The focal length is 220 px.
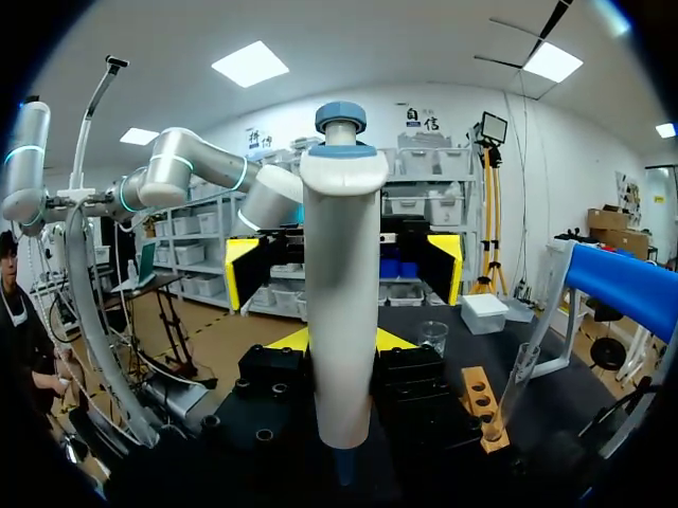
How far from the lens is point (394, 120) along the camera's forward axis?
2126mm

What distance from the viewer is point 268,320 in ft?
7.26

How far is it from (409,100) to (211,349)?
10.588 ft

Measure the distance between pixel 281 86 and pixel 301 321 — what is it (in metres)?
2.64

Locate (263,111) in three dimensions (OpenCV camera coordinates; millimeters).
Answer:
(-1083, -1829, 2465)

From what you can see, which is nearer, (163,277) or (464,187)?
(163,277)

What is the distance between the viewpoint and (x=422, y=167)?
1.68m

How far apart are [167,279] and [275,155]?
4.843 feet

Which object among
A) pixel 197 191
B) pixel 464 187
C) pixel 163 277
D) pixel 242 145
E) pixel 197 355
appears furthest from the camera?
pixel 242 145

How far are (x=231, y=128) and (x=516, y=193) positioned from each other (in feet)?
12.42

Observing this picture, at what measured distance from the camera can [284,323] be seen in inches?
84.14

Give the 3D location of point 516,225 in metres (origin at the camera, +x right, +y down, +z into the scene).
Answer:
(1.925, -0.241, 1.942)

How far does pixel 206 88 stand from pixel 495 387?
10.108 feet

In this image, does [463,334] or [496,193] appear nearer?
[463,334]

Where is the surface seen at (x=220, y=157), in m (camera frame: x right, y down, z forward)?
(-0.318, -0.234, 0.482)

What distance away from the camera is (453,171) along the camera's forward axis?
1.61m

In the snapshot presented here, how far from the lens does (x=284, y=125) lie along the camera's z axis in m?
2.42

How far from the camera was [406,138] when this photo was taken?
83.78 inches

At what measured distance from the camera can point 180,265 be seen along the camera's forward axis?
252.4cm

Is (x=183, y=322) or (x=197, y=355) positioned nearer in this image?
(x=197, y=355)

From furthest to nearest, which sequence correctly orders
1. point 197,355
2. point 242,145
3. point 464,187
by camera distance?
point 242,145, point 464,187, point 197,355

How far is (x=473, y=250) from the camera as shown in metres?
1.99

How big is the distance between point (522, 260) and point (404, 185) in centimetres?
166.5
